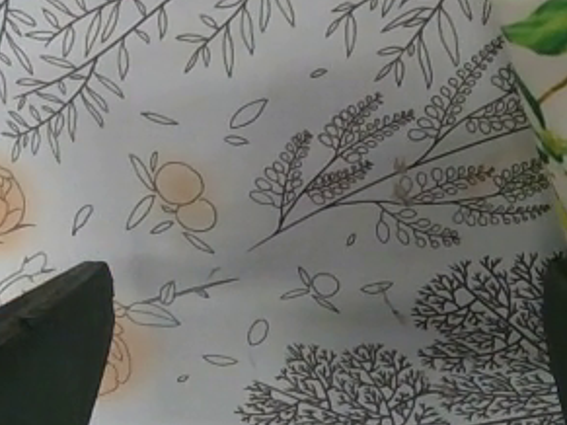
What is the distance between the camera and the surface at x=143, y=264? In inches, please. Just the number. 6.6
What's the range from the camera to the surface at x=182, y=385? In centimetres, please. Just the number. 18.0
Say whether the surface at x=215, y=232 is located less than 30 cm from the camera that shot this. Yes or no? yes
